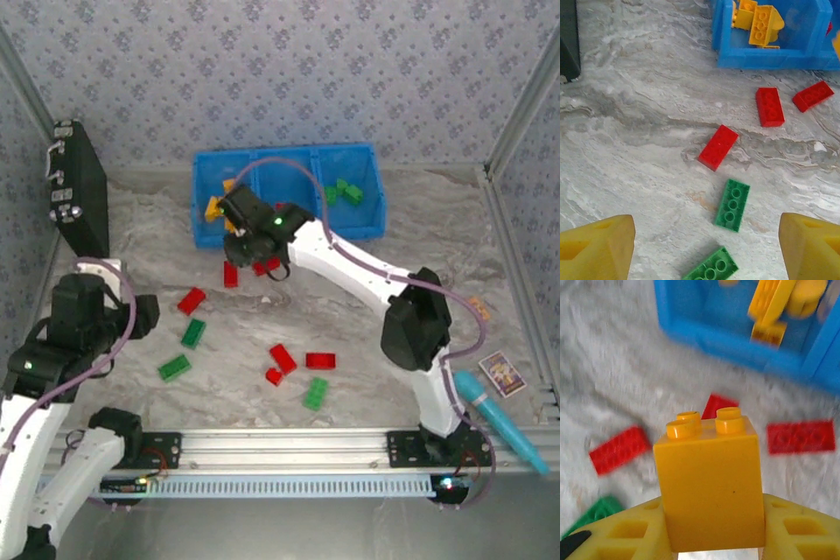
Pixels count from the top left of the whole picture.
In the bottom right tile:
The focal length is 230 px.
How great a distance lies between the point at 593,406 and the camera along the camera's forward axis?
0.292m

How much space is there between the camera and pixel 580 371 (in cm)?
30.2

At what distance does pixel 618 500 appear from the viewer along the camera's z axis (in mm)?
270

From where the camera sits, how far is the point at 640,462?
0.270 metres

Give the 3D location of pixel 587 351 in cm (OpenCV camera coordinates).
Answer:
(-14.6, -8.9, 30.4)

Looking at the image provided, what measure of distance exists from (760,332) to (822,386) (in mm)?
85

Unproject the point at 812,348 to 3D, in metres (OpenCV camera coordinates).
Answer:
(0.089, -0.057, 0.175)

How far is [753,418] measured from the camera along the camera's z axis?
0.823 feet

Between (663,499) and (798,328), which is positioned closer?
(663,499)

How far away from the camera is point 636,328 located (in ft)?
0.964

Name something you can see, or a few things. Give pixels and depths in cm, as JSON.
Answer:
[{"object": "orange-yellow brick", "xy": [711, 484], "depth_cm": 7.0}]

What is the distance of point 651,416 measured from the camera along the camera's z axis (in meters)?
0.275

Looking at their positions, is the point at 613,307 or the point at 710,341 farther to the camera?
the point at 613,307

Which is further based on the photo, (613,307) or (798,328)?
(613,307)

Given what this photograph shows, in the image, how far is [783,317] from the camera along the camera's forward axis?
25.5cm

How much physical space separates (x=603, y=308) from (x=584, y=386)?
107mm

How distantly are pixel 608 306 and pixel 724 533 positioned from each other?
0.325 metres

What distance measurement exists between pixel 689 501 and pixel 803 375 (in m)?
0.172
